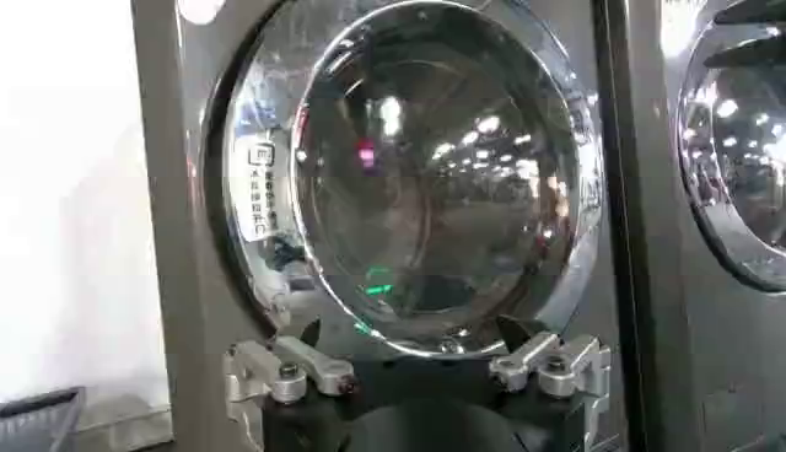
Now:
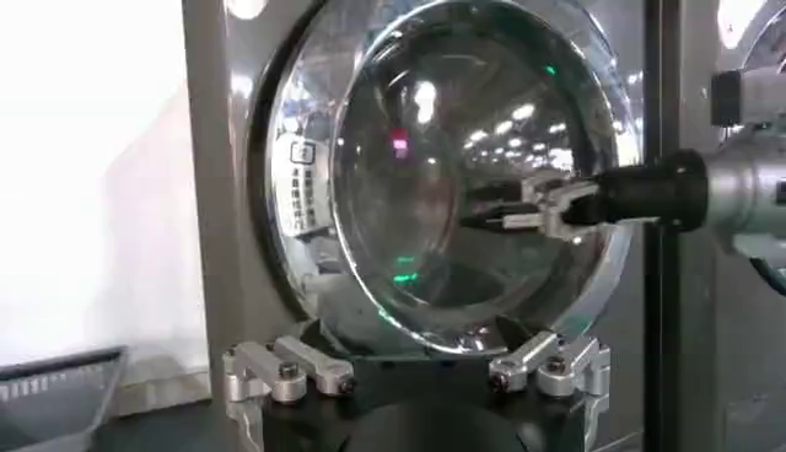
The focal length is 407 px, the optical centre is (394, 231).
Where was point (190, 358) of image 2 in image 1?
[154, 396]
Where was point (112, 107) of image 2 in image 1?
[67, 134]
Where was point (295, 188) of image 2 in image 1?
[254, 190]
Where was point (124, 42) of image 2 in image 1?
[79, 68]
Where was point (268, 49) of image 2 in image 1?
[224, 52]
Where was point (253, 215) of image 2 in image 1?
[212, 224]
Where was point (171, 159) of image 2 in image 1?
[132, 185]
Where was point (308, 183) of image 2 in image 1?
[269, 185]
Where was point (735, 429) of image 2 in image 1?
[714, 422]
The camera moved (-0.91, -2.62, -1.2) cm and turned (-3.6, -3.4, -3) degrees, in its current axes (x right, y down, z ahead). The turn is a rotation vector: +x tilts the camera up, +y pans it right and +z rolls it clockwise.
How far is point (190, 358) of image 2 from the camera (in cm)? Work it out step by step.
In image 1: (154, 396)
Lens distortion: small
Without the rotation = (154, 396) rotated by (3.6, 3.4, 3) degrees = (183, 351)
Parallax in x = 183 - 190 = -7 px, too small to triangulate
Depth by eye ≈ 114.1 cm
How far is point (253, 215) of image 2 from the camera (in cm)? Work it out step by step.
In image 1: (212, 224)
Lens distortion: small
Without the rotation = (212, 224) rotated by (3.6, 3.4, 3) degrees = (241, 190)
Parallax in y = 190 - 215 = -25 px
Pixels from centre = 190 - 231 = -41 px
Depth = (focal length · move down - pixels from centre · move ahead) / parallax = (407 · (-2.62) - (-41) · (-1.2)) / (-25) = (-1066.34 - 49.2) / (-25) = -1115.54 / (-25) = 44.6 cm
